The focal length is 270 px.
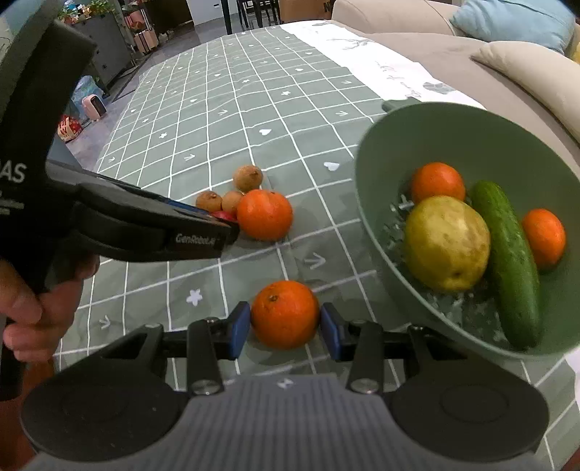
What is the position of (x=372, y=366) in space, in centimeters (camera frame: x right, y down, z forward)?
(2.3, 3.3, 6.6)

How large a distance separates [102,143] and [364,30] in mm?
1599

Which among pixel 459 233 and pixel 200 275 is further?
pixel 200 275

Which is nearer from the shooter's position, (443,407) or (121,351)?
(443,407)

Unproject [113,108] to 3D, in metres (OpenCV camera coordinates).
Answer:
(-1.453, -1.141, 1.724)

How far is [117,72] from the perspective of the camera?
2.208 metres

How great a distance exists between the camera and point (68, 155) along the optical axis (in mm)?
1117

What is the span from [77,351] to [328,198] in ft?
0.935

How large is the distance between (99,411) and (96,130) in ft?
7.283

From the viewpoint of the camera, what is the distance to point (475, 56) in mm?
377

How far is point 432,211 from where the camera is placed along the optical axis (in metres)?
0.146

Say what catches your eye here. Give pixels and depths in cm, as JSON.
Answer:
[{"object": "green bowl", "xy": [377, 203], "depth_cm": 18.3}, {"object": "yellow-green pear-like fruit", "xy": [447, 243], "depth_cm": 13.3}, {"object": "cucumber", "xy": [508, 261], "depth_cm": 13.2}, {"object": "small orange", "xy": [285, 313], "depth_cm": 12.8}]

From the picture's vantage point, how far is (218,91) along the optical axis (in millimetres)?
416

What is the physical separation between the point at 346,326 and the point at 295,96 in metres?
0.352

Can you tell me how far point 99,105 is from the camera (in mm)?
1576

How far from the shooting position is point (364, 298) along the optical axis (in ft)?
0.596

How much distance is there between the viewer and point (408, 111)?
0.170 metres
